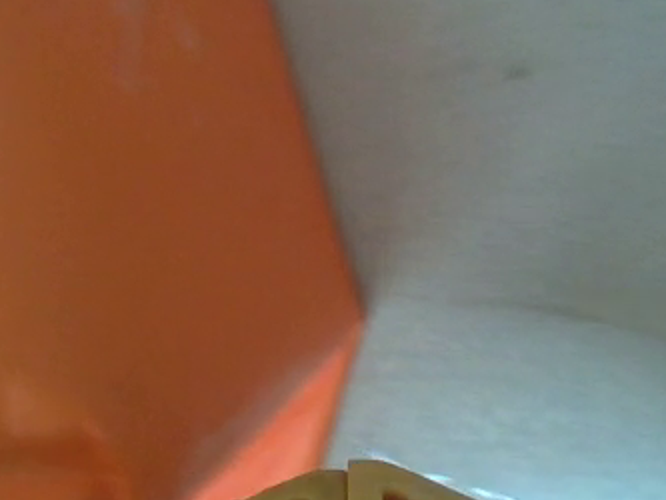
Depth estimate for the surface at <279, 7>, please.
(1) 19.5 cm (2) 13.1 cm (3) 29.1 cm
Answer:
(2)
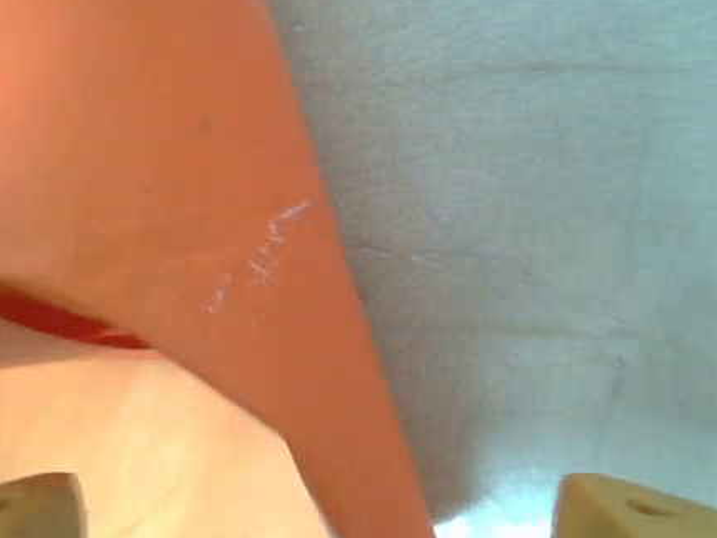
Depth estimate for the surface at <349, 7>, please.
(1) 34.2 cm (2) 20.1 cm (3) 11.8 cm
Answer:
(3)
